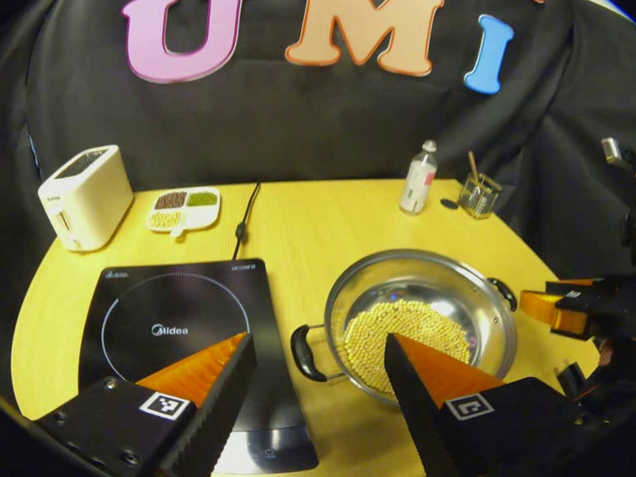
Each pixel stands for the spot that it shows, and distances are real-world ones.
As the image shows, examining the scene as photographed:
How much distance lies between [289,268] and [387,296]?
16.6 centimetres

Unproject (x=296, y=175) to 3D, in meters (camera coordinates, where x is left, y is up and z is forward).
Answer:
(0.054, 0.182, 0.669)

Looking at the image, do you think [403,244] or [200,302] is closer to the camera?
[200,302]

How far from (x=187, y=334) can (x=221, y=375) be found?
20.9cm

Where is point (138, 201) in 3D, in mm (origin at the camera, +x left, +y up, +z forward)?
(438, 95, 546)

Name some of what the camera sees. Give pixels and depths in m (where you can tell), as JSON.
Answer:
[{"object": "divided dish", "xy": [184, 207], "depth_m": 0.522}, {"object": "yellow wooden table", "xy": [303, 227], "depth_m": 0.525}, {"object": "white toaster", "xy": [85, 197]}, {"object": "black induction cooktop", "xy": [177, 321], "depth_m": 0.281}]

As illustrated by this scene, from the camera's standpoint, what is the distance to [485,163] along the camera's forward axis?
2.303ft

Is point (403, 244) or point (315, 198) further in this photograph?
point (315, 198)

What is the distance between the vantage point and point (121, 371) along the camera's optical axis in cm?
20.7

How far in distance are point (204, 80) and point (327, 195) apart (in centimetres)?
41.3

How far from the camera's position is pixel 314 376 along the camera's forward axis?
23.2cm

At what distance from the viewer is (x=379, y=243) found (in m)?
0.506

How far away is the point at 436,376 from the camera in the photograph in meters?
0.096

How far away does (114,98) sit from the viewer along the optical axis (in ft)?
1.283

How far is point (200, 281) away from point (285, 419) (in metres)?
0.226

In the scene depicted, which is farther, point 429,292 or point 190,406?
point 429,292

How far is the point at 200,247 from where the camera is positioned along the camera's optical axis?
1.485 feet

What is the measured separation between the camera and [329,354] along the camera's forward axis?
317 millimetres
